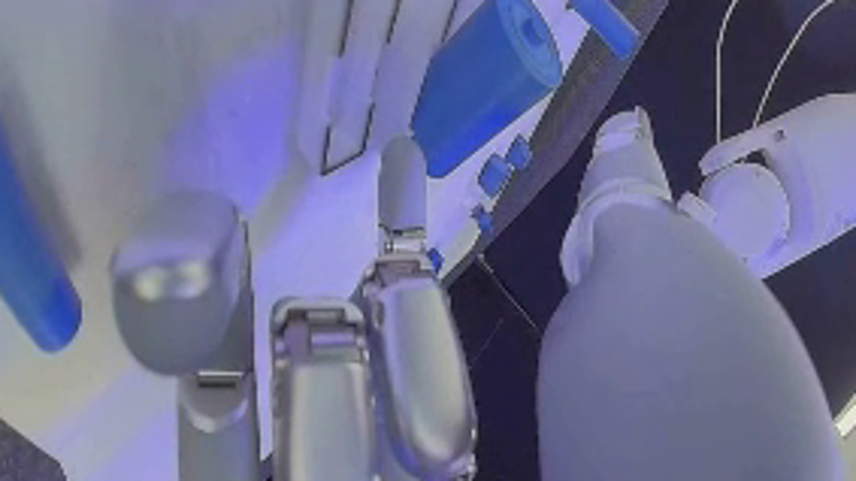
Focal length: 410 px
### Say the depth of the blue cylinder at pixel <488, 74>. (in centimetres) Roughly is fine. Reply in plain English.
Seen from the camera, the blue cylinder at pixel <488, 74> lies at a depth of 11 centimetres.

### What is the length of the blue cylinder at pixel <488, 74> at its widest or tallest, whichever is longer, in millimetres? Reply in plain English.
The estimate for the length of the blue cylinder at pixel <488, 74> is 51 millimetres.

